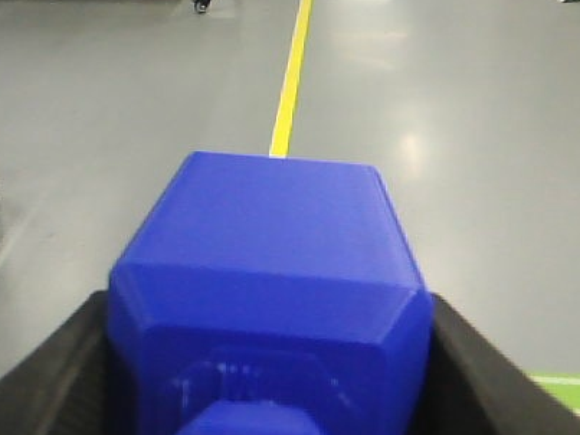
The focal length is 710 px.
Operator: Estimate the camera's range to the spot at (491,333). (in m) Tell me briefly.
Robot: 1.57 meters, roughly.
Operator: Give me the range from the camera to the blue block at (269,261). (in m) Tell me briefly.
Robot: Maybe 0.11 meters.
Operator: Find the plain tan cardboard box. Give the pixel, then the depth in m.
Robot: I can't tell, because I don't see any plain tan cardboard box.
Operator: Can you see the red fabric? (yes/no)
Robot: No.
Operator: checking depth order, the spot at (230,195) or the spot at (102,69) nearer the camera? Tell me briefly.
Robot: That's the spot at (230,195).
